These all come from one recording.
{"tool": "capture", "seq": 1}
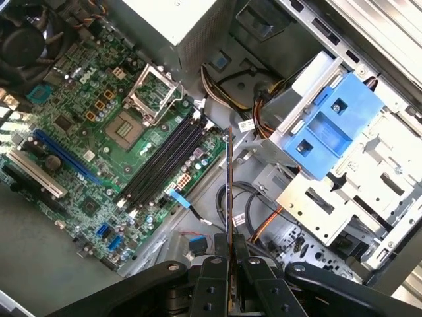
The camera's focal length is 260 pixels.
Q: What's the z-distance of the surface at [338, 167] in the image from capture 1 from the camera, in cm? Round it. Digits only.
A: 22
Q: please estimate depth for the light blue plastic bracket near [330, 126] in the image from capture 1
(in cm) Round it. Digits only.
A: 21
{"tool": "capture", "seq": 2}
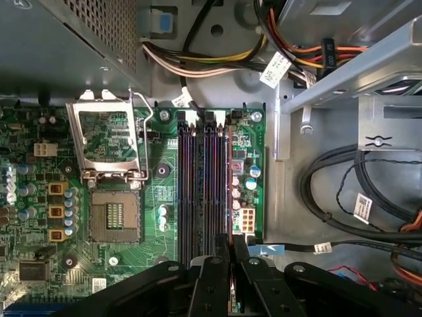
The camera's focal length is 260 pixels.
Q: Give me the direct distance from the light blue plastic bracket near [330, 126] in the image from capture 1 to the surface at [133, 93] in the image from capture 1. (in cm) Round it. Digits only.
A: 24
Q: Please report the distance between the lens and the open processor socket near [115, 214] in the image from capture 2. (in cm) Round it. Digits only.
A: 21
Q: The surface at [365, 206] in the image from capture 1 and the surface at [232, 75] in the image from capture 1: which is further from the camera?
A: surface at [232, 75] in the image from capture 1
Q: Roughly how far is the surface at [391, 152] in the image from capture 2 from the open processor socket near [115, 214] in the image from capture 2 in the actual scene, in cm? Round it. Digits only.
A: 23
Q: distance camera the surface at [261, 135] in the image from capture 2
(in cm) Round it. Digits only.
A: 21
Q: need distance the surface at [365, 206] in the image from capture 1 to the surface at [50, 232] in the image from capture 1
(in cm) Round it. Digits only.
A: 36
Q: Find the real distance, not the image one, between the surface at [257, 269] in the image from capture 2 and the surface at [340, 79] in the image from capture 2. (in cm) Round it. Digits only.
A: 9
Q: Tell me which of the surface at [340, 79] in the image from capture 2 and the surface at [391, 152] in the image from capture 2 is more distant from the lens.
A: surface at [391, 152] in the image from capture 2
